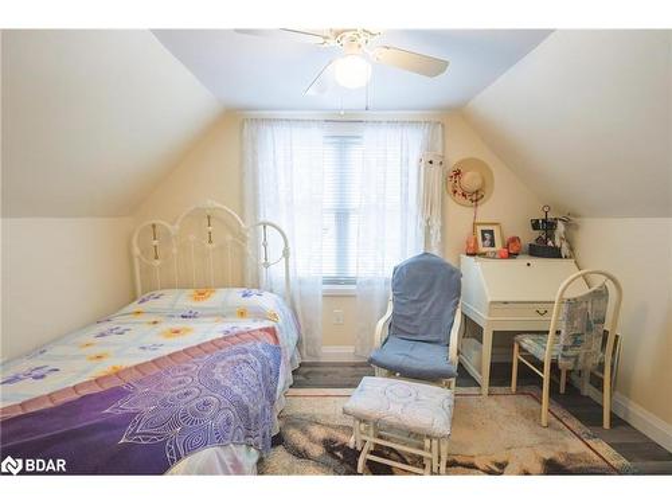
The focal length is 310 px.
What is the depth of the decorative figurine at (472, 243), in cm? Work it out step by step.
Edge pixels: (471, 234), (471, 255)
Real size ≈ 18.5 cm
Size in pixels = 255 - 234 = 21 px
Depth = focal length · real size / size in pixels = 310 · 18.5 / 21 = 273.1 cm
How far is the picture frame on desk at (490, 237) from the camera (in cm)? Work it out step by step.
Edge pixels: (488, 221), (488, 254)
Real size ≈ 28.8 cm
Size in pixels = 254 - 221 = 33 px
Depth = focal length · real size / size in pixels = 310 · 28.8 / 33 = 270.5 cm
